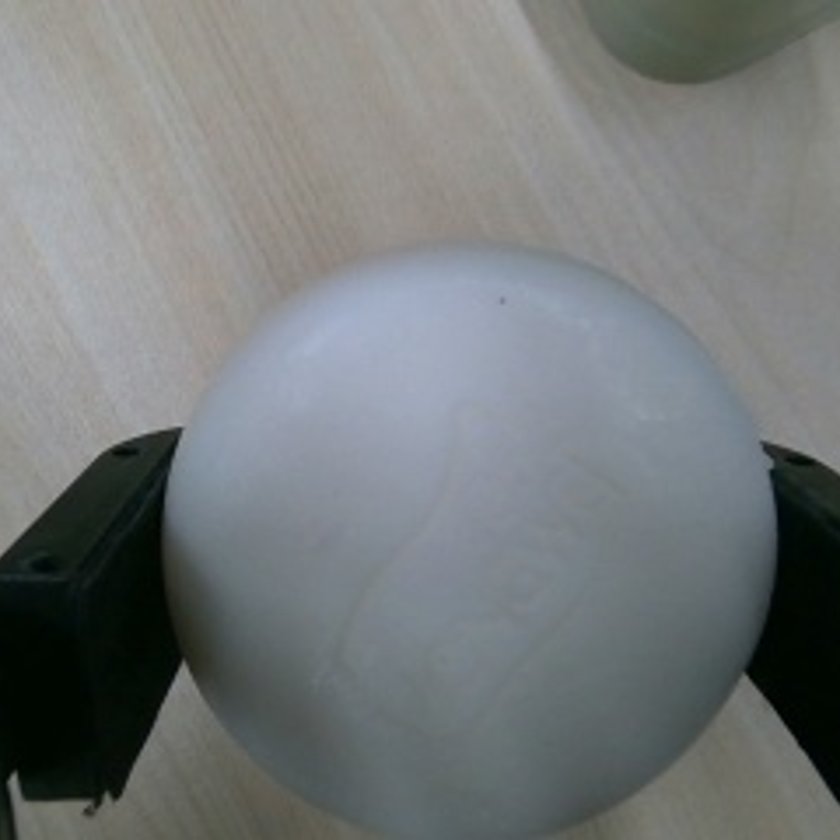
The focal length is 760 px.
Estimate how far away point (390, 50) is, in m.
0.148
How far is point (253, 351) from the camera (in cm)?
7.5
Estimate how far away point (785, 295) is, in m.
0.150
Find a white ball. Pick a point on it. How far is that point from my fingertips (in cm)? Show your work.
Where the fingertips would meet: pixel (433, 463), depth: about 11.2 cm
White ball: pixel (470, 519), depth: about 7.0 cm
Forward = object depth - fingertip depth = 7.0 - 11.2 = -4.2 cm
Right of the fingertips: about 0.0 cm
Down from the fingertips: about 0.3 cm
Distance = sqrt(forward^2 + right^2 + down^2) = sqrt((-4.2)^2 + 0.0^2 + 0.3^2) = 4.2 cm
